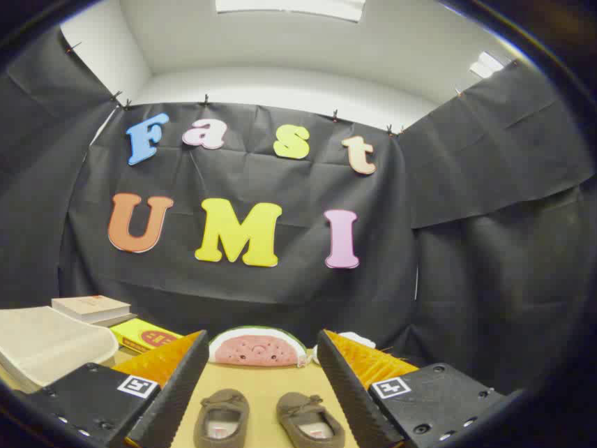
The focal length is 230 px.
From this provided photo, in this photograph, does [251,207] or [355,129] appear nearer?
[251,207]

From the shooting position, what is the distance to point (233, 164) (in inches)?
39.88

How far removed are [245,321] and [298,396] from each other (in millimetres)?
505

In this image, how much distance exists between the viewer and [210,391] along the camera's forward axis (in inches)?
13.34

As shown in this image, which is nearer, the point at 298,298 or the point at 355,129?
the point at 298,298

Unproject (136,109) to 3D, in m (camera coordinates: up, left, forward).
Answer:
(0.876, 0.999, 0.962)

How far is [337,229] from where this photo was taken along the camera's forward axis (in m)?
1.030

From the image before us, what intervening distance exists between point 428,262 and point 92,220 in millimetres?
1659

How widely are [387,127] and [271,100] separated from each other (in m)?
0.795

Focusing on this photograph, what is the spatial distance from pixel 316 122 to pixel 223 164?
2.045 feet

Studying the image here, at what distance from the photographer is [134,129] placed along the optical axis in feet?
3.052

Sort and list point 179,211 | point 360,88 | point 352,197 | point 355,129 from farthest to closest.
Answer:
point 360,88
point 355,129
point 352,197
point 179,211

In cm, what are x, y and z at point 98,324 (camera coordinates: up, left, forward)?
(-32.3, 54.8, 36.8)

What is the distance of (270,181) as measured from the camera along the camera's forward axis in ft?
3.389

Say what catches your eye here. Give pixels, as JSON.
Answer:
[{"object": "storage box", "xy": [42, 340]}]

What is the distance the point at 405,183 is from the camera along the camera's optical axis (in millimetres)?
1158

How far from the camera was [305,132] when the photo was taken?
3.777 ft

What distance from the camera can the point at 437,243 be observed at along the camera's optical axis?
92.5cm
